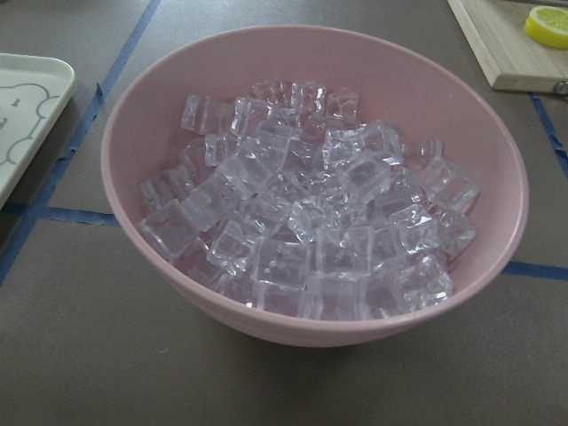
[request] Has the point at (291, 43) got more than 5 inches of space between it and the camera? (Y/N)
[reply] Y
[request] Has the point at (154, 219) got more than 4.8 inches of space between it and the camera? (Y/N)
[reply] Y
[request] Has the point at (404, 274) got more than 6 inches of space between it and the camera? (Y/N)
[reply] Y
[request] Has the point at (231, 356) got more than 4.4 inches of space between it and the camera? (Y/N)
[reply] Y
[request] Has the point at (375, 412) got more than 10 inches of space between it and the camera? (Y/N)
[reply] N
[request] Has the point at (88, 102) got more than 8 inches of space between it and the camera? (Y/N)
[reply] Y
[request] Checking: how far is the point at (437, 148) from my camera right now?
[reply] 9.7 inches
